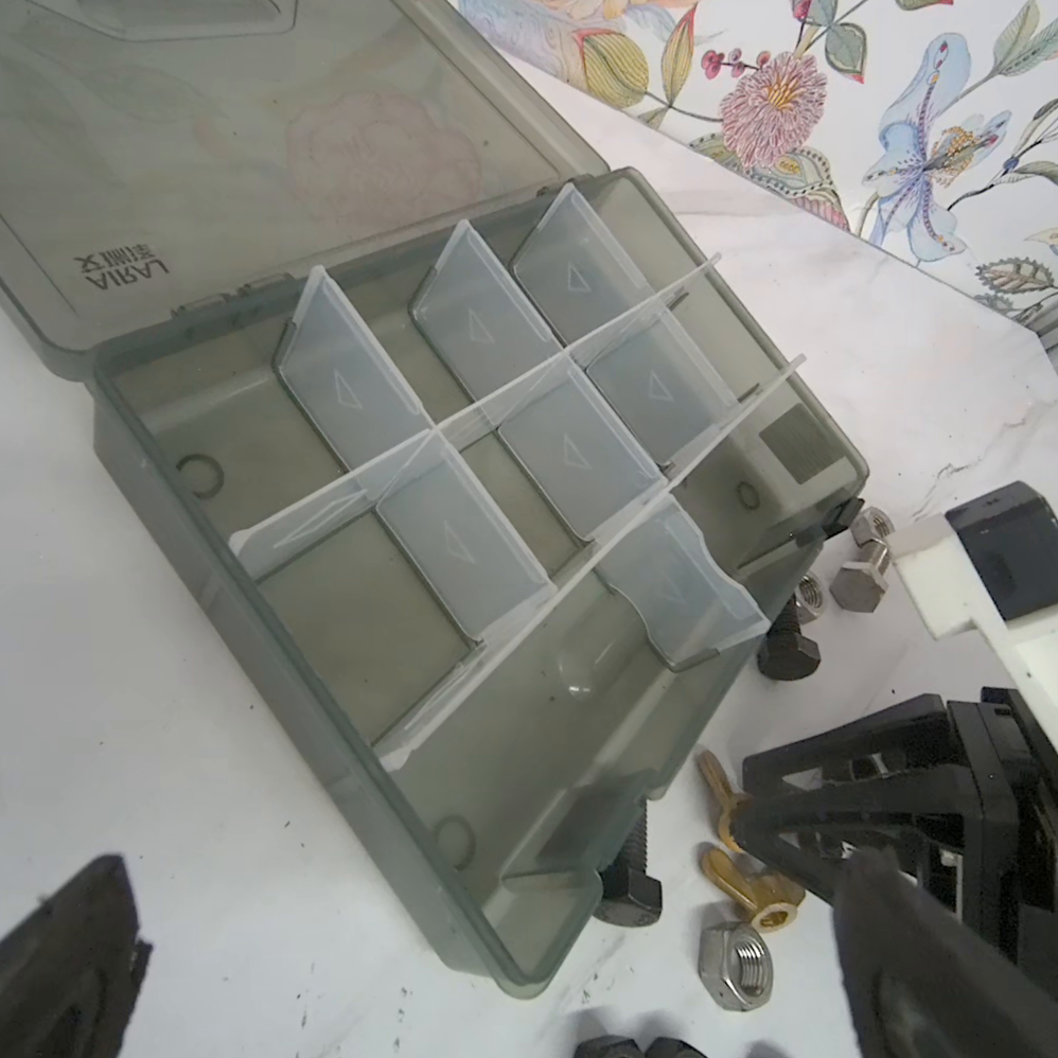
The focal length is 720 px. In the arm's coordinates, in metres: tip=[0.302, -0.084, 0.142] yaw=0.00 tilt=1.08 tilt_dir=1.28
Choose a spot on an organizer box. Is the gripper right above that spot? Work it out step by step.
Organizer box: pixel (252, 614)
Spot straight below the gripper: (251, 928)
Offset right in the picture ≈ -0.020 m
Offset up in the picture ≈ 0.066 m
Picture right, in the arm's axes = (cos(yaw), sin(yaw)) = (cos(0.00), sin(0.00)) = (1.000, 0.000)
Picture up, in the arm's axes = (-sin(yaw), cos(yaw)) = (0.000, 1.000)
Move = offset right * picture right + offset up * picture up = -0.020 * (1.000, 0.000) + 0.066 * (0.000, 1.000) = (-0.020, 0.066) m
New position = tip + move = (0.302, -0.084) + (-0.020, 0.066) = (0.282, -0.018) m
Distance to move = sqrt((-0.020)^2 + 0.066^2) = 0.069 m
Lined up (within 0.02 m)? 0.069 >= 0.02, so no
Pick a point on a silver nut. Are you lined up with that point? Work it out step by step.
Silver nut: pixel (736, 962)
Spot straight below the gripper: (251, 928)
Offset right in the picture ≈ 0.170 m
Offset up in the picture ≈ -0.010 m
Picture right, in the arm's axes = (cos(yaw), sin(yaw)) = (cos(0.00), sin(0.00)) = (1.000, 0.000)
Picture up, in the arm's axes = (-sin(yaw), cos(yaw)) = (0.000, 1.000)
Move = offset right * picture right + offset up * picture up = 0.170 * (1.000, 0.000) + (-0.010) * (0.000, 1.000) = (0.170, -0.010) m
New position = tip + move = (0.302, -0.084) + (0.170, -0.010) = (0.472, -0.094) m
Distance to move = sqrt(0.170^2 + (-0.010)^2) = 0.170 m
Lined up (within 0.02 m)? 0.170 >= 0.02, so no
